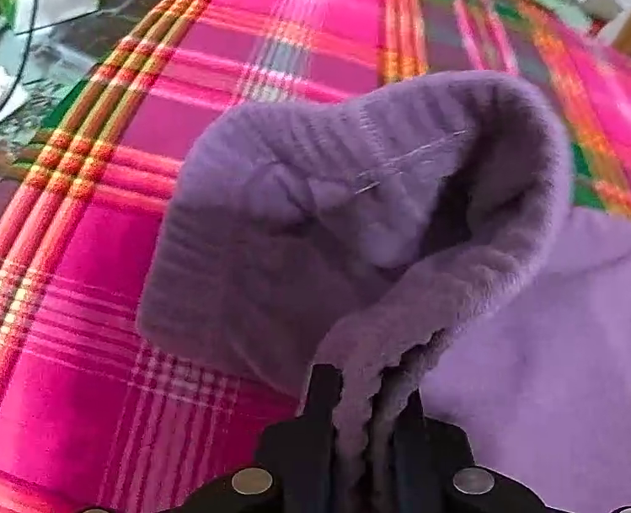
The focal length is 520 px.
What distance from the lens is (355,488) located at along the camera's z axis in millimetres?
95

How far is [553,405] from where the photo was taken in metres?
0.160

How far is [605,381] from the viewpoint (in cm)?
16.6

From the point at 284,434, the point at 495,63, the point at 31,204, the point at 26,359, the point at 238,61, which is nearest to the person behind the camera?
the point at 284,434

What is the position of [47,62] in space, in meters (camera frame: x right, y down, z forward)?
(-0.252, -0.174, 0.409)

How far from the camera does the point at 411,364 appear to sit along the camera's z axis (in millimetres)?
101

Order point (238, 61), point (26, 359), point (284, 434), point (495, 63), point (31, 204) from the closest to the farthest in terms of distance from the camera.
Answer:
1. point (284, 434)
2. point (26, 359)
3. point (31, 204)
4. point (238, 61)
5. point (495, 63)

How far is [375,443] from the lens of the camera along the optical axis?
0.096 m

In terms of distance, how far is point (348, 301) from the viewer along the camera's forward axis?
0.179 metres

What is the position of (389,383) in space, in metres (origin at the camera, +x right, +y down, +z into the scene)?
(0.014, 0.025, 0.100)

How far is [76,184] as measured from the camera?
0.665 ft

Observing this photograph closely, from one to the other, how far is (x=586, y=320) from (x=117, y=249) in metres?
0.181

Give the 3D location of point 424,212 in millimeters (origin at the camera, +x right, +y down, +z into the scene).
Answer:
(36, -15, 171)

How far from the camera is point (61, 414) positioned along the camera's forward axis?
0.150 m

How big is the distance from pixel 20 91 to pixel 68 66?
0.054 metres

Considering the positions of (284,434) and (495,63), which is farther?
(495,63)

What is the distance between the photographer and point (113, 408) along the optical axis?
15.5cm

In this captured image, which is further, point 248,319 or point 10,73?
point 10,73

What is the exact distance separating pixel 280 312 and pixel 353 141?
0.206 feet

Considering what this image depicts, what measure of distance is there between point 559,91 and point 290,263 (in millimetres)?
292

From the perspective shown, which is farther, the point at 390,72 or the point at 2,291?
the point at 390,72

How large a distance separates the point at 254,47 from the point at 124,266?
0.543 ft

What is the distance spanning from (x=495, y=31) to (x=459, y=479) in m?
0.408
